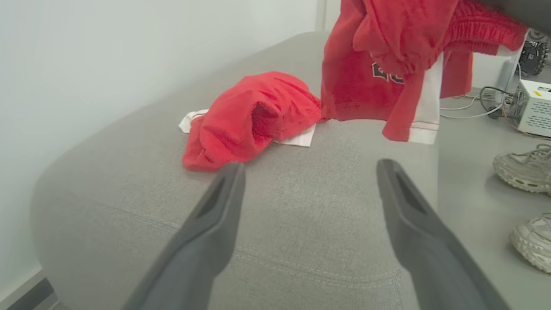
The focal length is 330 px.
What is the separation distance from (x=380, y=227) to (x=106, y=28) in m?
0.655

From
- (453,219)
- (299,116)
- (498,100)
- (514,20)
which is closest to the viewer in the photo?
(514,20)

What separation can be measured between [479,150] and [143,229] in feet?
3.808

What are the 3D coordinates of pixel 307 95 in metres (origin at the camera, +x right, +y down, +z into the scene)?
(0.052, -0.093, 0.508)

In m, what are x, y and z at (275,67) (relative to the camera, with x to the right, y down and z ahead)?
(0.003, -0.228, 0.861)

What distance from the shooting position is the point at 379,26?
178 millimetres

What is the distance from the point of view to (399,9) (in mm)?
168

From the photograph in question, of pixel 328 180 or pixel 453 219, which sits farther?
pixel 453 219

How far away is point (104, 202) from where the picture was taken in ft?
1.449

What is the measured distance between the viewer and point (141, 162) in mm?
475

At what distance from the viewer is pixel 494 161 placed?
1.024m

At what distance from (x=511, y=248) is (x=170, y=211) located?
0.798m

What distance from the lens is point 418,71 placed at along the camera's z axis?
0.210 m

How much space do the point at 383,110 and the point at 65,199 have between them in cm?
42.8

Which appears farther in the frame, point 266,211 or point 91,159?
point 91,159

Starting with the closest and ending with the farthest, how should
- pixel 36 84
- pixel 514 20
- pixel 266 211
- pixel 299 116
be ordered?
pixel 514 20
pixel 266 211
pixel 299 116
pixel 36 84

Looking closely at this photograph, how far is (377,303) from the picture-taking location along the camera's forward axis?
322 millimetres

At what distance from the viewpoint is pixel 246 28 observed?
1.169 meters

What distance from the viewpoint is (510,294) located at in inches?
24.81

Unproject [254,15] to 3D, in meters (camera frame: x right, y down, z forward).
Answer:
(-0.072, -0.505, 1.194)

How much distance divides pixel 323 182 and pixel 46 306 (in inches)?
25.64

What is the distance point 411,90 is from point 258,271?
0.796ft
